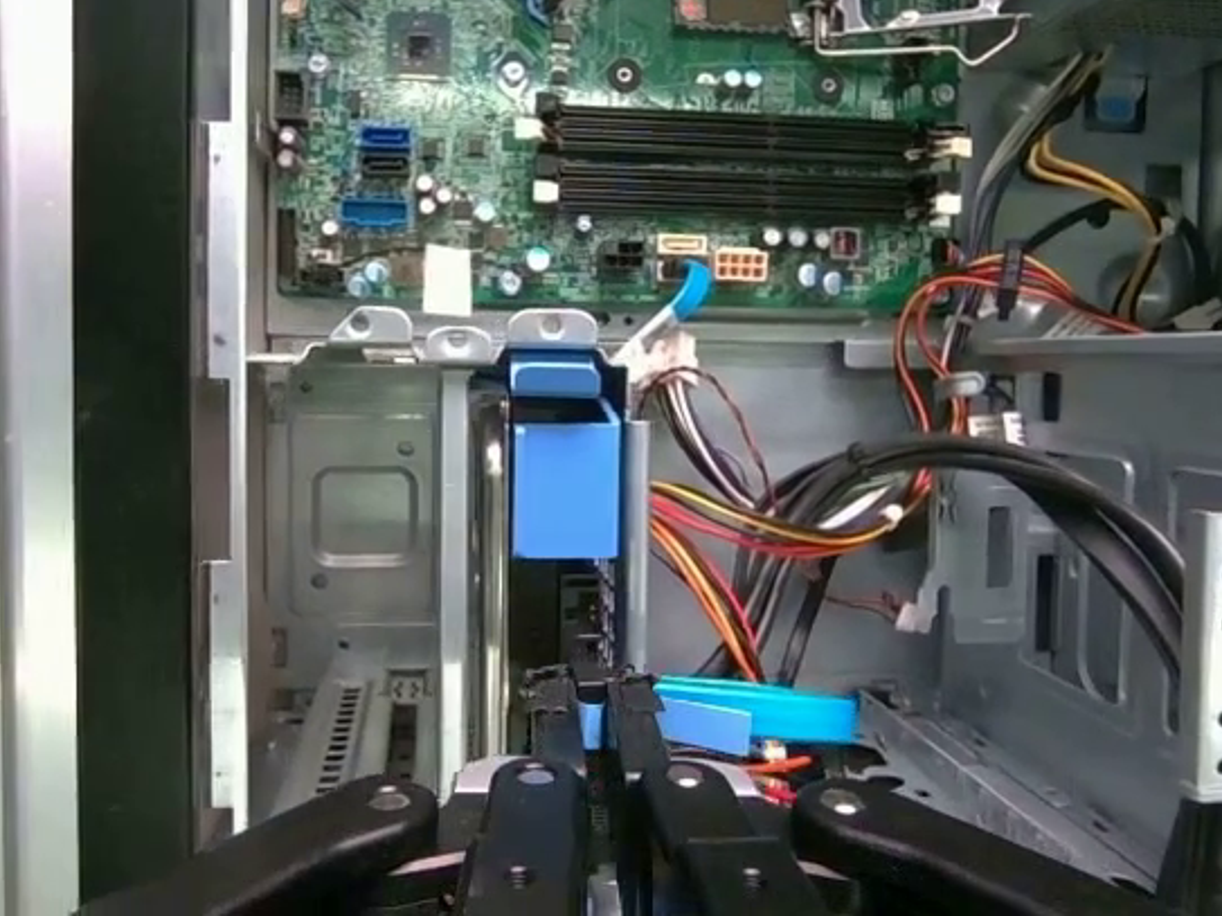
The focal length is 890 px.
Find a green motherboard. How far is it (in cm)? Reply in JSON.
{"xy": [538, 48], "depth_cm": 31.4}
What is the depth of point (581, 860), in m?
0.094
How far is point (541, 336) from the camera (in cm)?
17.1
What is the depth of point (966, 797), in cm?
26.6
